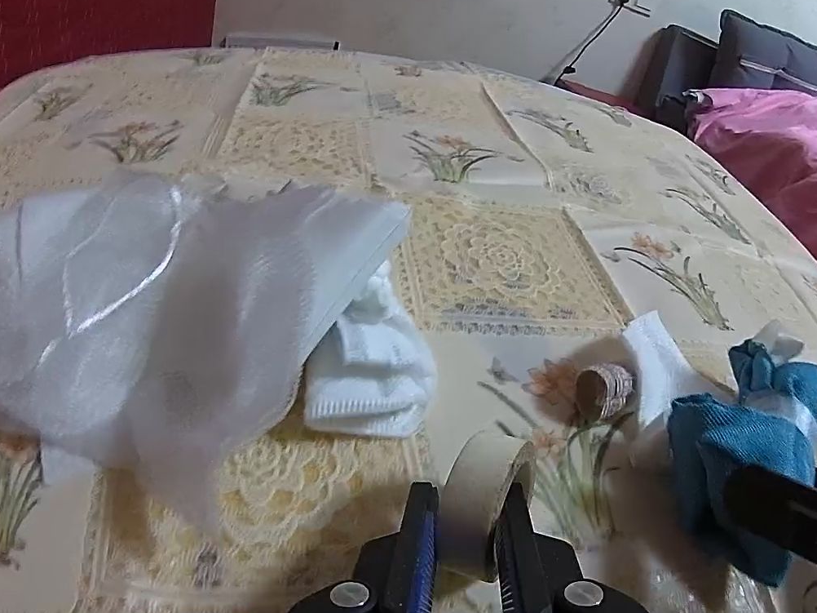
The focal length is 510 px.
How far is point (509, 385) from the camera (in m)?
0.179
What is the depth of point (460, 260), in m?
0.218
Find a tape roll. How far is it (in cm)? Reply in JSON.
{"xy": [492, 461], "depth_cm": 11.8}
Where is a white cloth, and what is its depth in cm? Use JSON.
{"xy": [369, 376], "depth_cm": 14.1}
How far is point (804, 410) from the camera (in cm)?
15.2
